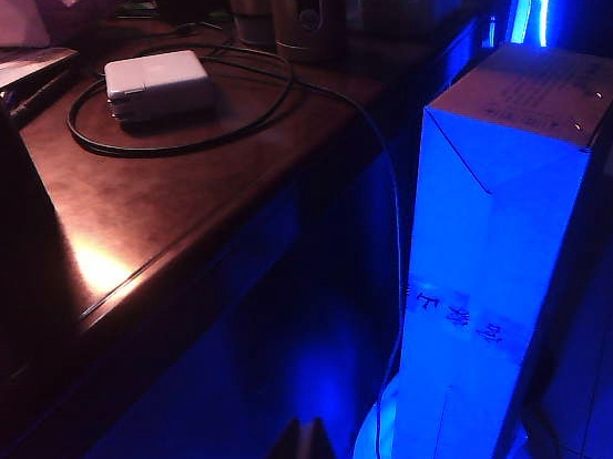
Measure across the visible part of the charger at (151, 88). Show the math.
True span ≈ 7.9 cm
Edges: (106, 97), (210, 78)
Apparent span = √((210 - 106)² + (97 - 78)²) = 106 px
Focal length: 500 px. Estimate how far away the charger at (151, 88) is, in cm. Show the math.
Distance = focal length × true span / apparent span = 500 × 7.9 / 106 = 37.3 cm
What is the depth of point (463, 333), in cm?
44.3
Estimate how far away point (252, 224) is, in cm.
31.9
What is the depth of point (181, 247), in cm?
28.4
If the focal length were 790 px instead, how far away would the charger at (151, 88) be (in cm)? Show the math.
Distance = focal length × true span / apparent span = 790 × 7.9 / 106 = 58.9 cm
